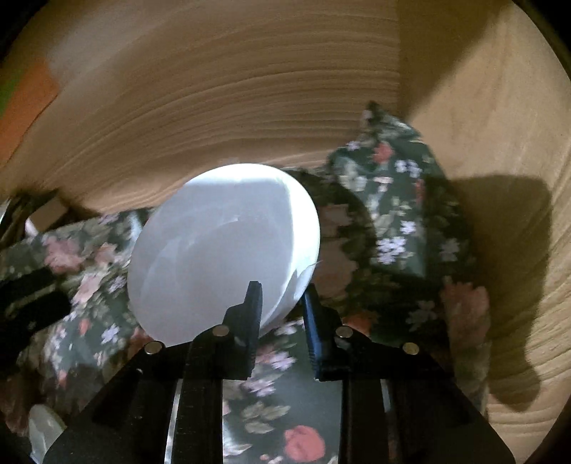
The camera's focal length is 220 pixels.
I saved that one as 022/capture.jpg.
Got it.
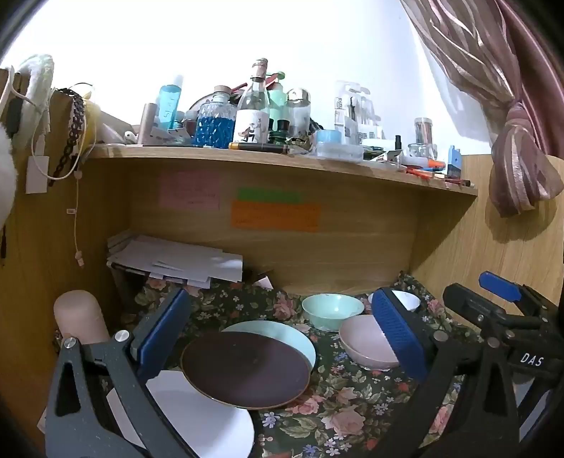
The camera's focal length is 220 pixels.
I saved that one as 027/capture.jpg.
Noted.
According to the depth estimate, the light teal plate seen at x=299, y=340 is 38.7 cm from the camera.
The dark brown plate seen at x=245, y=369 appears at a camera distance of 29.4 cm.
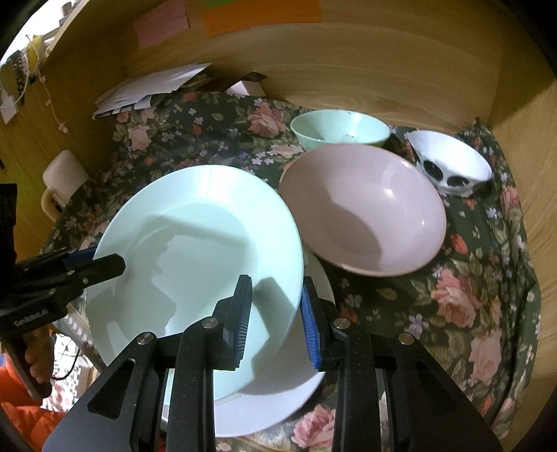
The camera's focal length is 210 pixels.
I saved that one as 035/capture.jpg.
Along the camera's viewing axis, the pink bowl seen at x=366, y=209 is 22.0 cm out.
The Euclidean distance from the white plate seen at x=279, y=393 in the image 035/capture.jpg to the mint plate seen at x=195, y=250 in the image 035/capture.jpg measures 12.0 cm.
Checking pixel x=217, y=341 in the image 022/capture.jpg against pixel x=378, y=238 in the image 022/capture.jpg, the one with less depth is pixel x=217, y=341 in the image 022/capture.jpg.
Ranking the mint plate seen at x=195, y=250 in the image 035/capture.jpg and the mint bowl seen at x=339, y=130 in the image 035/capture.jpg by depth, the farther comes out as the mint bowl.
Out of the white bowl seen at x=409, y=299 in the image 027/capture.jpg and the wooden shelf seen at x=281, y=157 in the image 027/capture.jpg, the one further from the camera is the white bowl.
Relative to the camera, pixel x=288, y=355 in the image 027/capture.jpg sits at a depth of 33.5 cm.
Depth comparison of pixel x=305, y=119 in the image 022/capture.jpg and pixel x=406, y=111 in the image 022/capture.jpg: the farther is pixel x=305, y=119 in the image 022/capture.jpg.
